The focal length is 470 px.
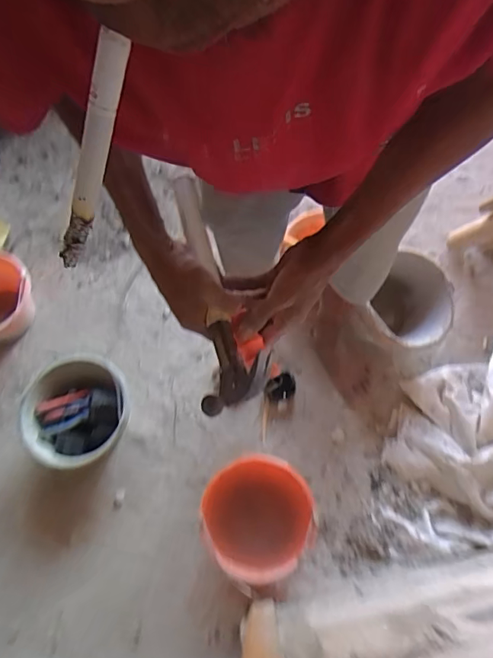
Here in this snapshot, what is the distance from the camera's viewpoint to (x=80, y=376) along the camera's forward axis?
1278mm

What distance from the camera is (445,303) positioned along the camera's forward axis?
3.840ft

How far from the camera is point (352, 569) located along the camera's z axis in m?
1.111

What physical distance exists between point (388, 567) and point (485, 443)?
0.383m

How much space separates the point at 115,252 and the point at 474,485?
46.54 inches

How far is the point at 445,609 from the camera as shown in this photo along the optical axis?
0.659 m

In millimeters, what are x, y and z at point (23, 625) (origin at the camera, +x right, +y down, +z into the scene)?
(-517, 689, 1090)

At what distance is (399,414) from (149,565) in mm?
731

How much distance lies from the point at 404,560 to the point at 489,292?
78.6 centimetres

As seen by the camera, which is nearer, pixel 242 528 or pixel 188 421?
pixel 242 528

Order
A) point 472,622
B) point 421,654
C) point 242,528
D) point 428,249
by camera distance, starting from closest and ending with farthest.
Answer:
point 421,654 < point 472,622 < point 242,528 < point 428,249

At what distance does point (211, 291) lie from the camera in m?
0.511

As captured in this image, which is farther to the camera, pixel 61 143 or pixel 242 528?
pixel 61 143

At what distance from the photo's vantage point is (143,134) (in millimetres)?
320

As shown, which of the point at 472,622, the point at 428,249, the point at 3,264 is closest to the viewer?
the point at 472,622

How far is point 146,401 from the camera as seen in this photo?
4.272 feet

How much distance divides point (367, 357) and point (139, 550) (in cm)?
76.5

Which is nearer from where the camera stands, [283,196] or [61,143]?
[283,196]

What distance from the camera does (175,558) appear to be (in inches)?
44.61

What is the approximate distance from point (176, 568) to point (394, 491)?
56.8 cm

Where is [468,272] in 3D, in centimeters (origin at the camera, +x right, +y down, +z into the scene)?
(65.7, -16.7, 138.8)

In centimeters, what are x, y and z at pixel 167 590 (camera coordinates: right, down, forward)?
(-18.6, 61.4, 110.3)

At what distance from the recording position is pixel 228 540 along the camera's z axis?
993mm
